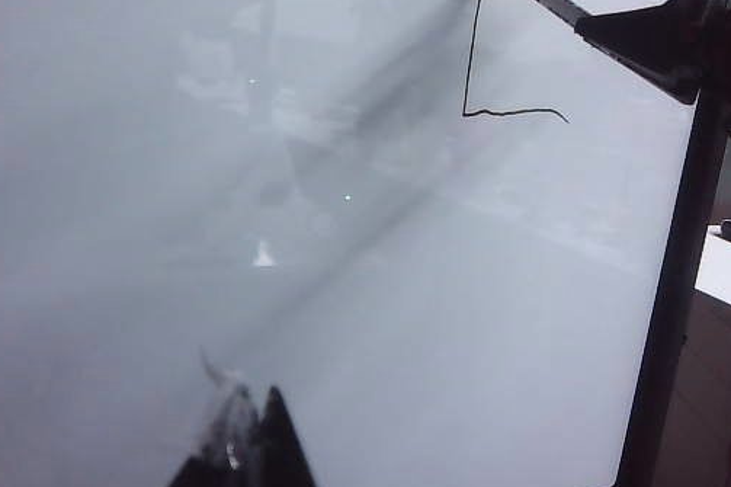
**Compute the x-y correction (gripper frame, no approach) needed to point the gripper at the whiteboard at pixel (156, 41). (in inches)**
left 4.0, down 2.7

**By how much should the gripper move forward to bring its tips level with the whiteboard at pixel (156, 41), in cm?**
34.6

